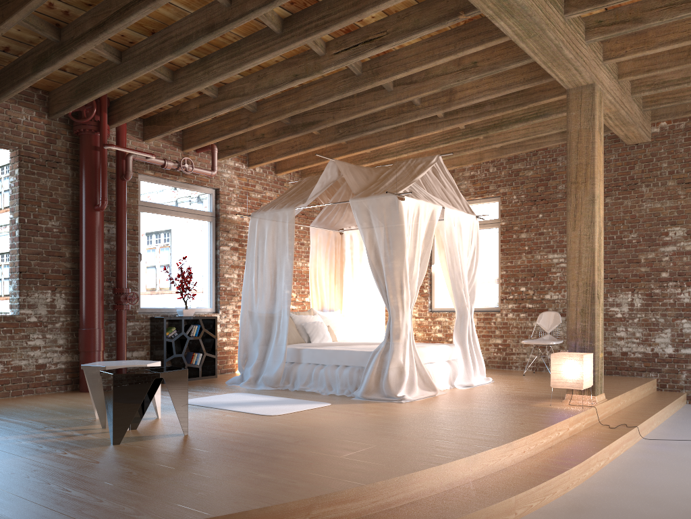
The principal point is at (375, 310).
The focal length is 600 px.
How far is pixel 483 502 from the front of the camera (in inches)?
131

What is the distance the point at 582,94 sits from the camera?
19.3ft

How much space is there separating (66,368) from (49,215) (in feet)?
5.72

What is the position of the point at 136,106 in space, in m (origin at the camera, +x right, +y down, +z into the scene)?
(-2.69, -2.29, 6.68)

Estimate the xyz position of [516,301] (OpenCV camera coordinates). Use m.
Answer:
(2.15, -0.15, 9.04)

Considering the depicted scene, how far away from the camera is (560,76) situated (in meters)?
5.64

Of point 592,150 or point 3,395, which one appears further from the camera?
point 3,395

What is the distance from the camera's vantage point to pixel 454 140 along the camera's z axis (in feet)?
27.2

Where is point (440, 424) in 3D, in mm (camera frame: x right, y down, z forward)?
(528, 907, 4784)

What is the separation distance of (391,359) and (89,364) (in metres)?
2.77

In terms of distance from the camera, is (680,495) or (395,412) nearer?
(680,495)

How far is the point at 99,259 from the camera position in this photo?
6.83 m

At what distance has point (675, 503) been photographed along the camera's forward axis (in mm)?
3733

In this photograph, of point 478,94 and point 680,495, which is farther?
point 478,94

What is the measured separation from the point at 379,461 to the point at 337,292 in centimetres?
539

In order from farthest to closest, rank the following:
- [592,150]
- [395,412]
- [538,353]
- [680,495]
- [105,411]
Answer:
[538,353], [592,150], [395,412], [105,411], [680,495]

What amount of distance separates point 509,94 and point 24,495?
644 cm

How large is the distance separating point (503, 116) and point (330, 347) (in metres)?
3.82

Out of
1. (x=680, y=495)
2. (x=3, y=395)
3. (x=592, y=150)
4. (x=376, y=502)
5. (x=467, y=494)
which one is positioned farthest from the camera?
(x=3, y=395)

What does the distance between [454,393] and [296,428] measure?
2406 mm

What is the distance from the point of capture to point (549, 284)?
8741 mm

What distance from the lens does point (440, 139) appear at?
8408 mm

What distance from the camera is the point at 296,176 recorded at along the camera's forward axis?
390 inches
